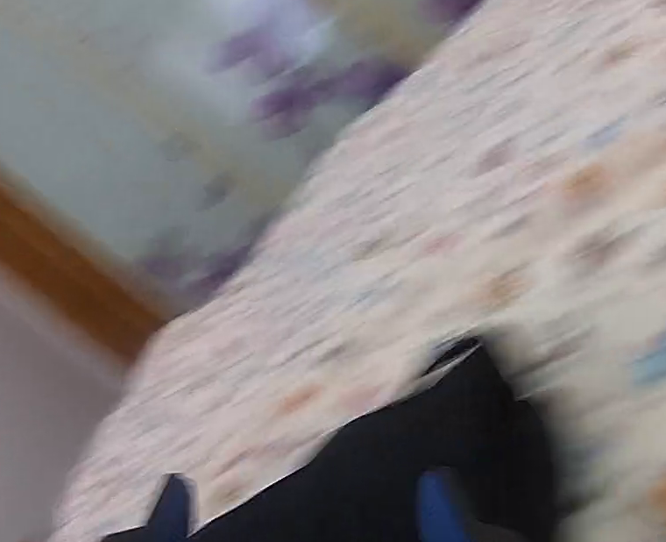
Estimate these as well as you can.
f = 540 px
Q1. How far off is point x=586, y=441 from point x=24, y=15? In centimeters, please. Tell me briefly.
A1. The vector from point x=24, y=15 to point x=586, y=441 has a length of 258.9cm.

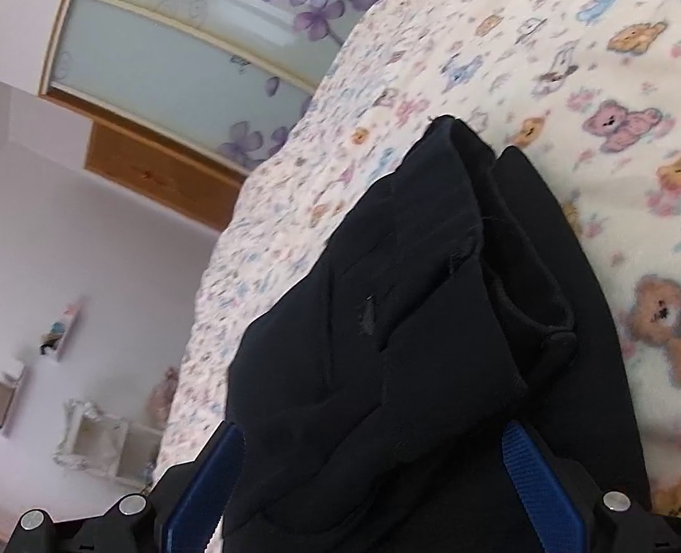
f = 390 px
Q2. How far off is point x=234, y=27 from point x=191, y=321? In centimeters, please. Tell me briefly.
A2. The vector from point x=191, y=321 to point x=234, y=27 has a length of 214.2cm.

